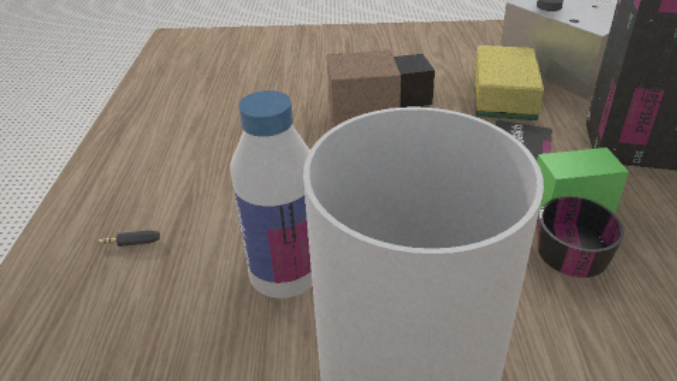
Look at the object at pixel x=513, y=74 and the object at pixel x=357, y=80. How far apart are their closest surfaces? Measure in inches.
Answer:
3.3 inches
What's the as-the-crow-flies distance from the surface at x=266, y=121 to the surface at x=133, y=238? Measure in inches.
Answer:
6.9 inches
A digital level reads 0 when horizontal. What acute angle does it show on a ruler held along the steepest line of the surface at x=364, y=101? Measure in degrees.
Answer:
90°
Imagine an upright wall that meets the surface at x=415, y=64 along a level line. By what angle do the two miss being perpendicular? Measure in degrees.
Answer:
1°
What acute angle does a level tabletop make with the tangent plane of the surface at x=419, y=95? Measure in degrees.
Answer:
90°
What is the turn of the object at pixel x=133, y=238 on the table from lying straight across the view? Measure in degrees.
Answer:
6°
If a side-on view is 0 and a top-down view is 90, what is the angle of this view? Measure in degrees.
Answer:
39°
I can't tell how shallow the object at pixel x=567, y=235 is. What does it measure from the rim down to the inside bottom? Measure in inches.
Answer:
0.9 inches
